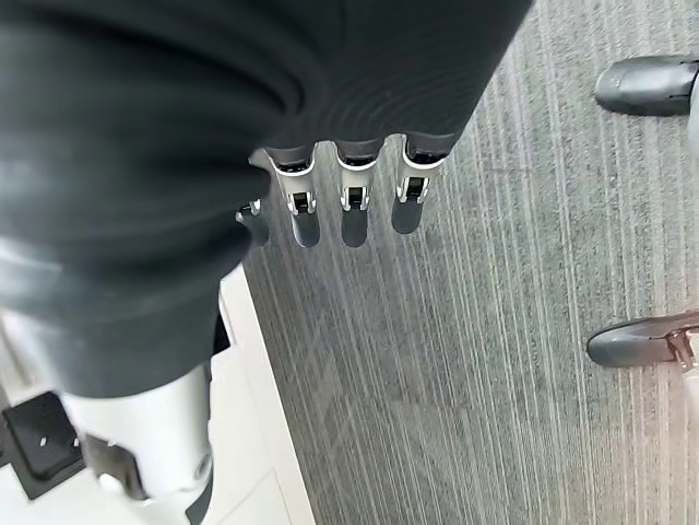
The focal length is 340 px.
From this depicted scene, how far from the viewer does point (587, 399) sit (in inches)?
24.68

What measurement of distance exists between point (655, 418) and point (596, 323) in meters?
0.183

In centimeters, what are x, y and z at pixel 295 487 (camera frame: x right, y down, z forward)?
(-12.4, 69.9, 116.3)

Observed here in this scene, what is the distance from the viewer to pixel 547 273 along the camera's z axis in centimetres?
60.7

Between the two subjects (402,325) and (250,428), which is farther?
(250,428)

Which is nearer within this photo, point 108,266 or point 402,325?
point 108,266

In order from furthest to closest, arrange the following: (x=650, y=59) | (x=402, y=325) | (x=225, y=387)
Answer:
1. (x=225, y=387)
2. (x=402, y=325)
3. (x=650, y=59)

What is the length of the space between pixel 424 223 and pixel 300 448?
94.4 centimetres

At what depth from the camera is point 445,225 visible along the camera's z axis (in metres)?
0.693

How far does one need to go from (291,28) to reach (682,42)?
66.3 centimetres

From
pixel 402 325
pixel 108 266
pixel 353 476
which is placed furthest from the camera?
pixel 353 476

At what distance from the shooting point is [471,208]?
0.653 metres

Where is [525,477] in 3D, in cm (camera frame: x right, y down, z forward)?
(41.9, 42.7, 74.4)

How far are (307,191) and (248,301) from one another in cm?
89.3

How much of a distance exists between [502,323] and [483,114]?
1.274 feet

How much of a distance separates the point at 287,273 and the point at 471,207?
1.807 feet

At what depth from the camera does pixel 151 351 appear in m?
0.056

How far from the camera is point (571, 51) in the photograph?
19.90 inches

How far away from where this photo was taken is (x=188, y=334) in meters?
0.060

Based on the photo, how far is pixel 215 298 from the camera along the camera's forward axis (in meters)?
0.066

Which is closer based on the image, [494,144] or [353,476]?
[494,144]

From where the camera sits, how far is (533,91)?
547 mm

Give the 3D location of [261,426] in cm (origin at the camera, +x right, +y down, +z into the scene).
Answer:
(-21.4, 44.3, 104.3)
